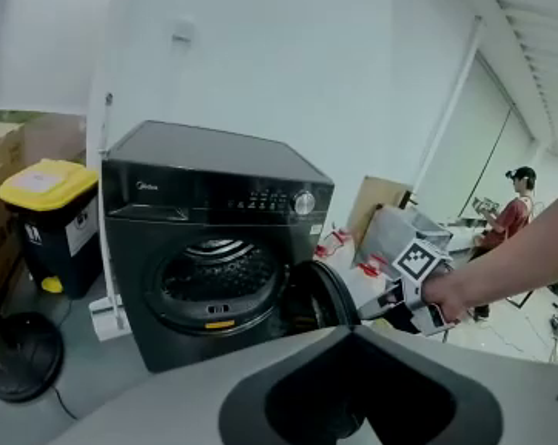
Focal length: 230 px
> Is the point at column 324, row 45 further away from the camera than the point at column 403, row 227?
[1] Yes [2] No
[2]
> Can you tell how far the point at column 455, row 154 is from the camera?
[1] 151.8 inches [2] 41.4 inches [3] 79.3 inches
[3]
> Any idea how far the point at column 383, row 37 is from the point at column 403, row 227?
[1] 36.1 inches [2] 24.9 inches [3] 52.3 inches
[3]
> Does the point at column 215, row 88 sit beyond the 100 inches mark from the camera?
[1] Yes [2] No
[2]
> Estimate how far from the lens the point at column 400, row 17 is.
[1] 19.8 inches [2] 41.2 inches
[2]
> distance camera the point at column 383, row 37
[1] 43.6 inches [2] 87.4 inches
[1]
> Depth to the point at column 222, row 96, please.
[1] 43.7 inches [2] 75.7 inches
[1]
